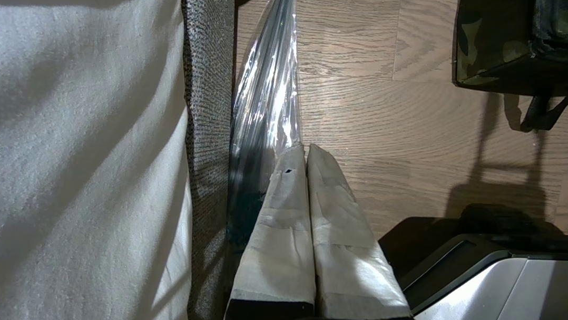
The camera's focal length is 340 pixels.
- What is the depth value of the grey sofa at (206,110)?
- Roughly 31.6 centimeters.
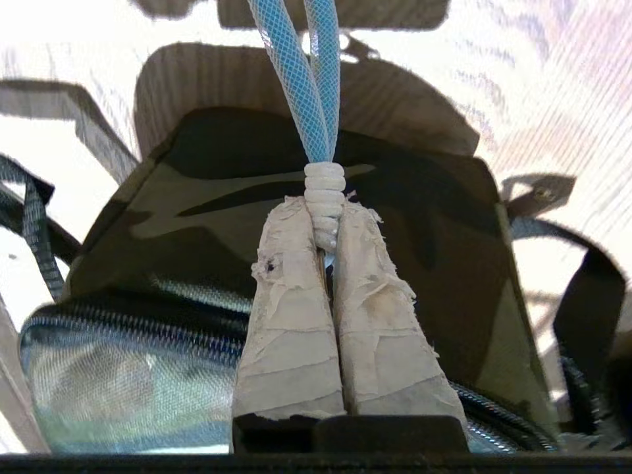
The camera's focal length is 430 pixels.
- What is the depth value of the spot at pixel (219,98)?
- Roughly 25.7 centimeters.
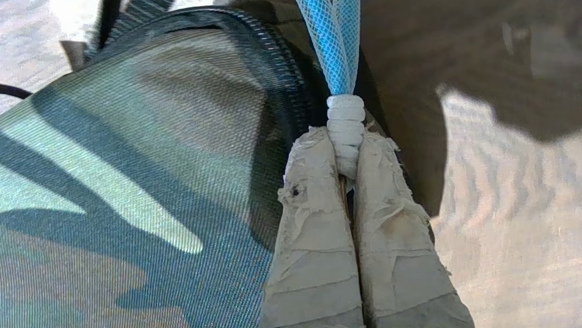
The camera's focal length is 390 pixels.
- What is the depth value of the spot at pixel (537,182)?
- Roughly 28.7 centimeters.
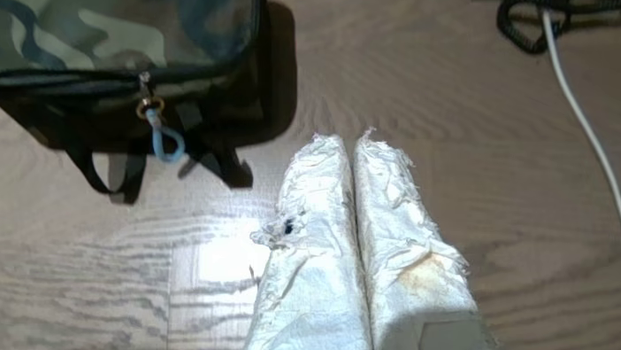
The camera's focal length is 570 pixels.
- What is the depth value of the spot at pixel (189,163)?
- Roughly 73.5 centimeters.
